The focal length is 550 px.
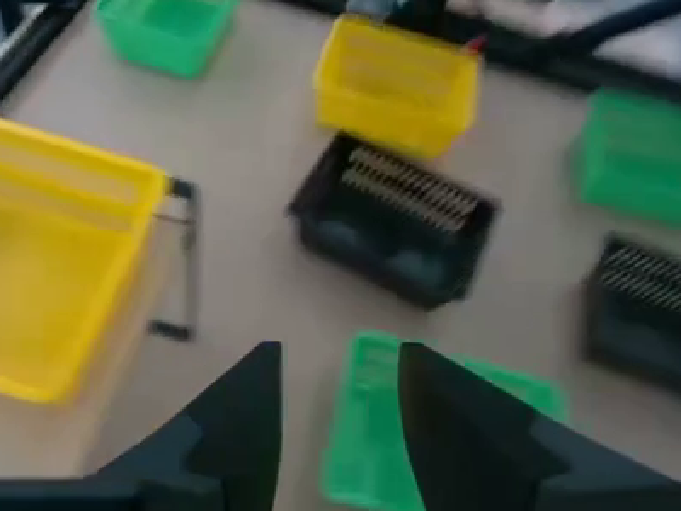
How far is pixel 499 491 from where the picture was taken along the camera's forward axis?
0.067 metres

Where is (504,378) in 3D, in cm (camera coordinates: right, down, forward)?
(11.7, 8.9, 40.7)

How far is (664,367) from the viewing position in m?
0.469

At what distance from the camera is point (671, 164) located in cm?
64.3

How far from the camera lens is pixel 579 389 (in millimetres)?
477

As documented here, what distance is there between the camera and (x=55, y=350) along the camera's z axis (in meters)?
0.252

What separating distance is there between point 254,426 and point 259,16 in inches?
26.04

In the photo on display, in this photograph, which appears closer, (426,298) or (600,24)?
(426,298)

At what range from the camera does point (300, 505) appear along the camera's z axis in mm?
383

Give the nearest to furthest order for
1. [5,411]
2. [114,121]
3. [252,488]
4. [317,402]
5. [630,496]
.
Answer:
[630,496]
[252,488]
[5,411]
[317,402]
[114,121]

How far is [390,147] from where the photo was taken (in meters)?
0.578

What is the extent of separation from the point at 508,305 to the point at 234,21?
1.441 ft

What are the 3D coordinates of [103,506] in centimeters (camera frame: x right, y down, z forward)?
(-1.5, 1.6, 3.3)

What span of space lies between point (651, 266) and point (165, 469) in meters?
0.546

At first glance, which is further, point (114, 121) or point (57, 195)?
point (114, 121)

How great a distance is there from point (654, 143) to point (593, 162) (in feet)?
0.377

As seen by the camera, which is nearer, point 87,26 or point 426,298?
point 426,298

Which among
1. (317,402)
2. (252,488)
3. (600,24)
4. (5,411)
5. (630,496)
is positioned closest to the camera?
(630,496)

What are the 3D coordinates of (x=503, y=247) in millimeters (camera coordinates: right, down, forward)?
(153, -7, 539)

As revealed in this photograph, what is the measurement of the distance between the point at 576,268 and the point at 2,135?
489 mm

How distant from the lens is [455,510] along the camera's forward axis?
79mm

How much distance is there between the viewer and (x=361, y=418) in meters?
0.424

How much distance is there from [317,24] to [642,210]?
413 millimetres
